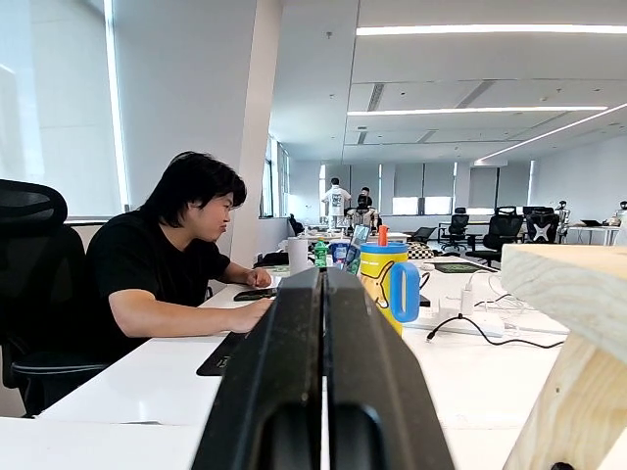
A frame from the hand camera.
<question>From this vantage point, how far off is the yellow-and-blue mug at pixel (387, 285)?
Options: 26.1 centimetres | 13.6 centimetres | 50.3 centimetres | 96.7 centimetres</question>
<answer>50.3 centimetres</answer>
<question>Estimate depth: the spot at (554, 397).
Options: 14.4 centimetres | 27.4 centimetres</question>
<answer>14.4 centimetres</answer>
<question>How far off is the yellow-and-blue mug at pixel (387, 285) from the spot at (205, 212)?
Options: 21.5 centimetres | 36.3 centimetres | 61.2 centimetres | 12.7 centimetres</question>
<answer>61.2 centimetres</answer>
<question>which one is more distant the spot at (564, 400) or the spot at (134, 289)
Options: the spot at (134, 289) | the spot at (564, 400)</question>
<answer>the spot at (134, 289)</answer>
